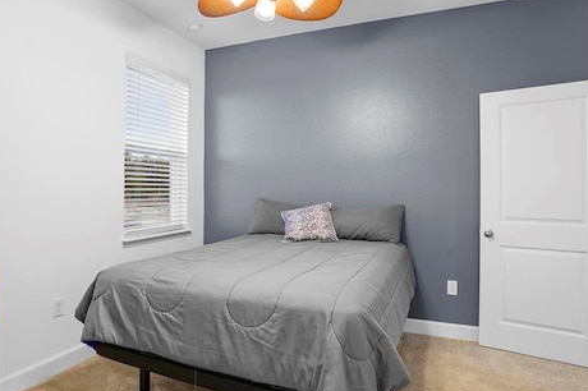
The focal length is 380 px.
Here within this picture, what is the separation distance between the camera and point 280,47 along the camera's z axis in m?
3.87

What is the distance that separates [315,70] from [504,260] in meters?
2.29

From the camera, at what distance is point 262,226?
142 inches

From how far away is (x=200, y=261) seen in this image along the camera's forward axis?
2195 millimetres

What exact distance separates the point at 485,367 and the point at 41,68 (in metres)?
3.55

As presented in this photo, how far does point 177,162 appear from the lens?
3778 mm

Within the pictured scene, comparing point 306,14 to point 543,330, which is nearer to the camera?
point 306,14

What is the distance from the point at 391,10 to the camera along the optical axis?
3360mm

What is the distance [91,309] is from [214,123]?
8.65 feet

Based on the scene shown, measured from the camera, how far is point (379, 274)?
2.11m

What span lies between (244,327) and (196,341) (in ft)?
0.85

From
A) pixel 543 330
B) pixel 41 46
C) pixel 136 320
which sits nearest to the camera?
pixel 136 320

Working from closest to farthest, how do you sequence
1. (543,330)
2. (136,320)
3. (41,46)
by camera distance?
(136,320), (41,46), (543,330)

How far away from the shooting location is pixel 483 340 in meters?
3.18

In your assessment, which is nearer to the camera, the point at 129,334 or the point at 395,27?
the point at 129,334

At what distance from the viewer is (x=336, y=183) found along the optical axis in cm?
370

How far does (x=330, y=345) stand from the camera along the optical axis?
145 cm

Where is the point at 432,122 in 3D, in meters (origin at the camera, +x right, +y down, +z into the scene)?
(1.16, -0.63, 3.42)

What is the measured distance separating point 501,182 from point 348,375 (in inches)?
90.9

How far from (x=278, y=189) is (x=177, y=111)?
127 centimetres

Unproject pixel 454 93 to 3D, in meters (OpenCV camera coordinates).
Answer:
(1.32, -0.85, 3.37)

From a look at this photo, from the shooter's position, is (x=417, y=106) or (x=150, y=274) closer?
(x=150, y=274)

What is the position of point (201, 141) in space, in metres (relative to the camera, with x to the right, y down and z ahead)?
(-1.02, -0.59, 4.11)
